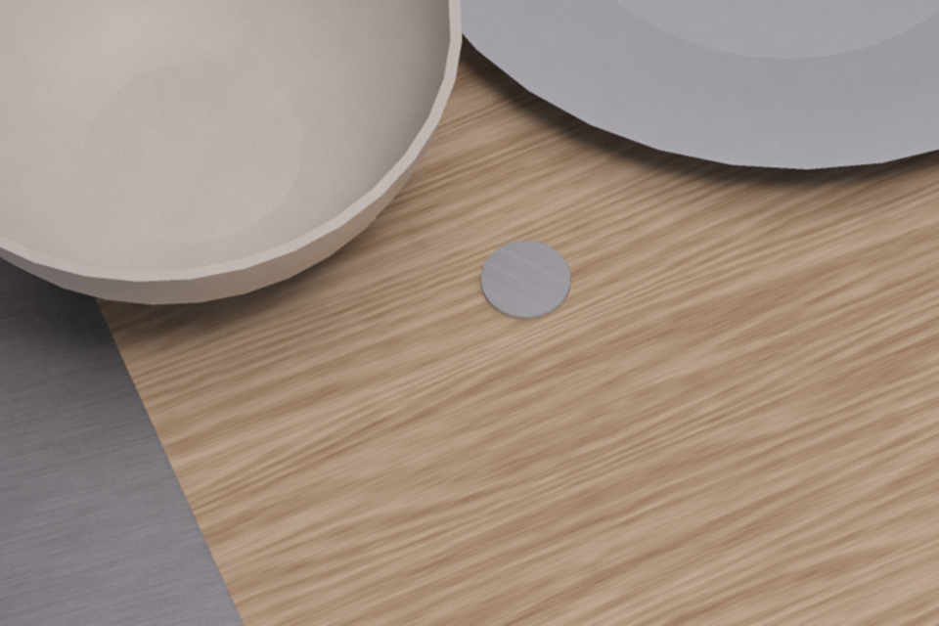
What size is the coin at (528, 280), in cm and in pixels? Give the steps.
Real size ≈ 2.5 cm
Opposite edges: (480, 280), (570, 280)
Size in the image = 570 − 480 = 90 px
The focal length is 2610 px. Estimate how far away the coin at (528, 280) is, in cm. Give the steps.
Distance = focal length × real size / size in the image = 2610 × 2.5 / 90 = 72.5 cm
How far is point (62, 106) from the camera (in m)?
0.752
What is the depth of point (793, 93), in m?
0.745
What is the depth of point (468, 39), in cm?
76.9
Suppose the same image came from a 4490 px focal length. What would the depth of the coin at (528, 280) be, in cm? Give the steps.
Distance = focal length × real size / size in the image = 4490 × 2.5 / 90 = 124.7 cm
